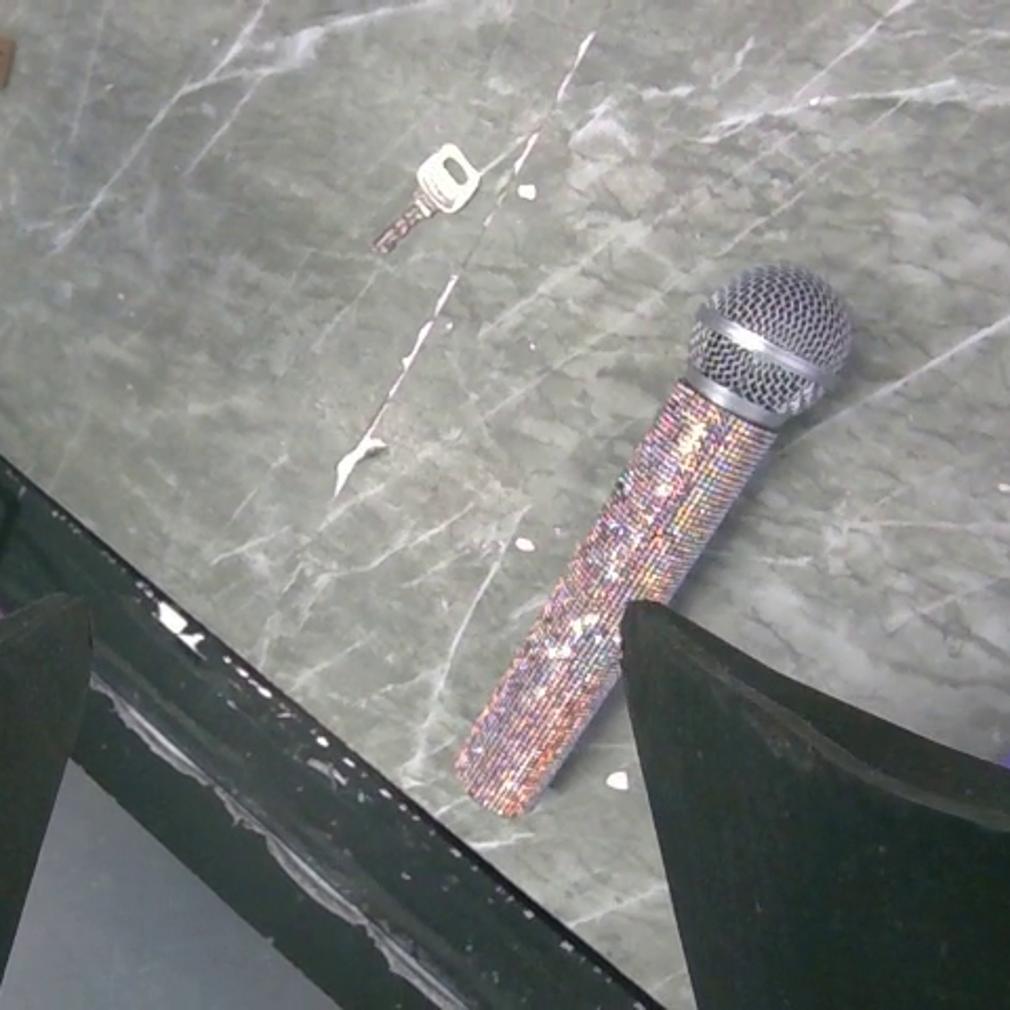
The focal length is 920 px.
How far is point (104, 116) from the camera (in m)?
0.443
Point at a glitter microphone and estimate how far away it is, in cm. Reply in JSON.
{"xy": [773, 325], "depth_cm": 28.8}
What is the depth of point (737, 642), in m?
0.355
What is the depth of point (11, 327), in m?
0.487
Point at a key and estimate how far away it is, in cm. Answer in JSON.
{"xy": [445, 173], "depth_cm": 37.5}
